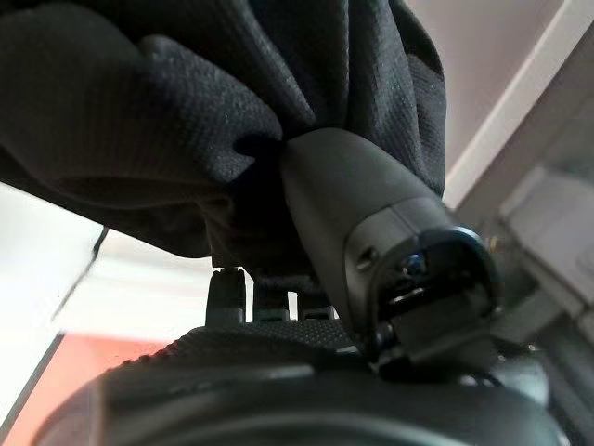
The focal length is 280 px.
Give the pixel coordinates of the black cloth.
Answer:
(185, 129)

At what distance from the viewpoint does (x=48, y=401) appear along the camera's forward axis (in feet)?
5.47

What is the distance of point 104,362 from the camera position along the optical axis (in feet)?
6.22

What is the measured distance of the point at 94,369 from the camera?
185.4 cm
